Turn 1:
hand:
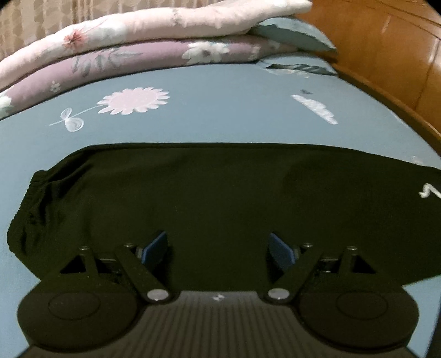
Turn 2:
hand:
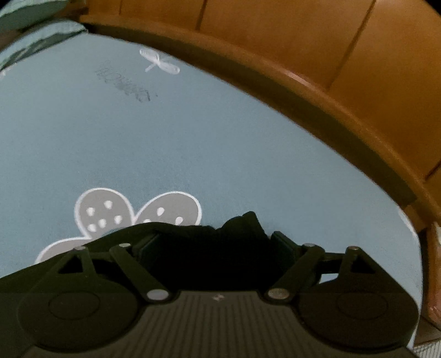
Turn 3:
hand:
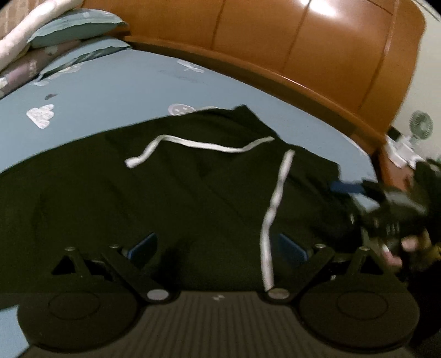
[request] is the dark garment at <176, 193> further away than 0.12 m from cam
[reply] Yes.
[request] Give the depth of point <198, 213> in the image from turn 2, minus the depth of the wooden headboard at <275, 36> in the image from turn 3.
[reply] -0.299 m.
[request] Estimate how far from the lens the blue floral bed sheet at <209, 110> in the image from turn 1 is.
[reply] Approx. 0.342 m.
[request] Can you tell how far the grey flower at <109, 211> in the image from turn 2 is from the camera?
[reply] Approx. 0.153 m.
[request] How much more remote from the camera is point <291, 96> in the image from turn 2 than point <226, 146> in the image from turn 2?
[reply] Approx. 0.063 m.
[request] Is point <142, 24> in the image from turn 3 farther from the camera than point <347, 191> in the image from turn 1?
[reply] Yes.
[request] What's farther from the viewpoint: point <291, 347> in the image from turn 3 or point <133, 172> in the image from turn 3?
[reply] Point <133, 172> in the image from turn 3.
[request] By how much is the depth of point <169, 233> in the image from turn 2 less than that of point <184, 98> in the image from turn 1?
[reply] 0.242 m.
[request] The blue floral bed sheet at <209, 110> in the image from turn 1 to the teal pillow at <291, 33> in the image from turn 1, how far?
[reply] Approx. 0.586 m.
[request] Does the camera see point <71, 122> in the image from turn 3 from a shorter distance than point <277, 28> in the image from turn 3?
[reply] Yes.
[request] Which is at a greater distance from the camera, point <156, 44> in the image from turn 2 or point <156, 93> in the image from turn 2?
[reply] Point <156, 44> in the image from turn 2.
